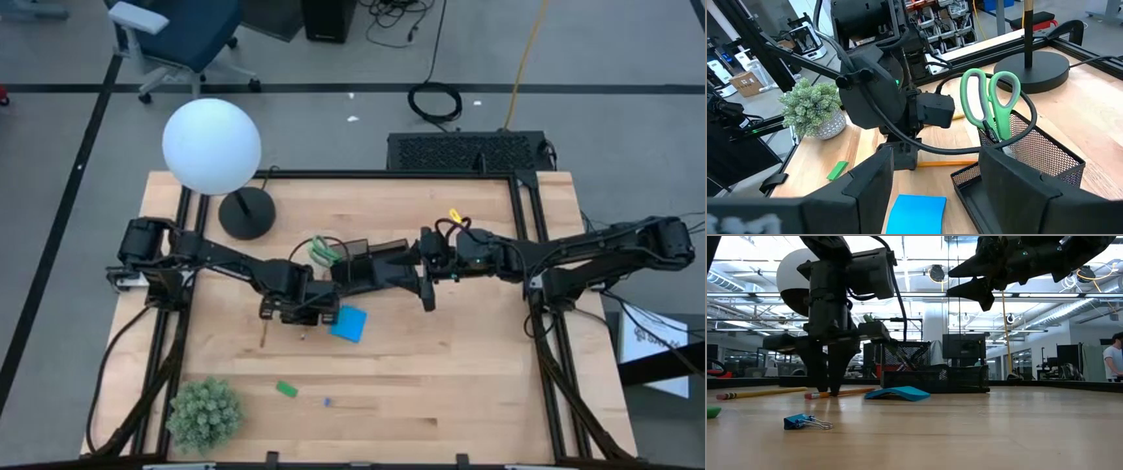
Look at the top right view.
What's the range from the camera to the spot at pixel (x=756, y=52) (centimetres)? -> Around 51.7 centimetres
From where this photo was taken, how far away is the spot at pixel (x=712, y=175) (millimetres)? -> Around 1935 millimetres
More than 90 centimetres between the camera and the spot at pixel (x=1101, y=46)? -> Yes
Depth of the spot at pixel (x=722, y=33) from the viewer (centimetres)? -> Around 374.6 centimetres
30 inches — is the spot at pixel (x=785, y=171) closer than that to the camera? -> Yes
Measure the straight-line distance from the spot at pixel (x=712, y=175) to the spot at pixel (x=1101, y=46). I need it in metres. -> Around 3.857 metres
